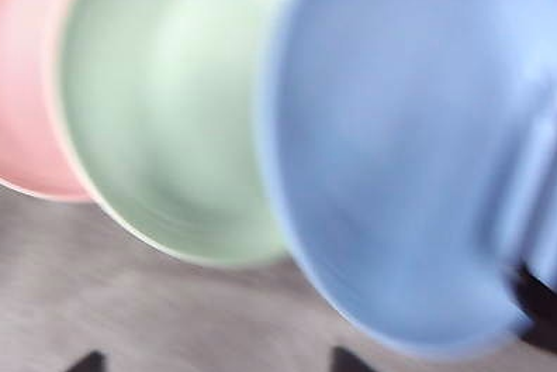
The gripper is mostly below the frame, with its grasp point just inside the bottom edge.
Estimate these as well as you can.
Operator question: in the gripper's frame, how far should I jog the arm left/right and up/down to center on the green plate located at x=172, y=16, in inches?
1.0 inches left, then 1.9 inches up

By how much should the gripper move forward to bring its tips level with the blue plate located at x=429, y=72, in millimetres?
201 millimetres

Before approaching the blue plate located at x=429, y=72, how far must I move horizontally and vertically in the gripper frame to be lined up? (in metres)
0.101 metres right, then 0.027 metres up

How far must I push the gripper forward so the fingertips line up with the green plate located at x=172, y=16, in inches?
11.0 inches

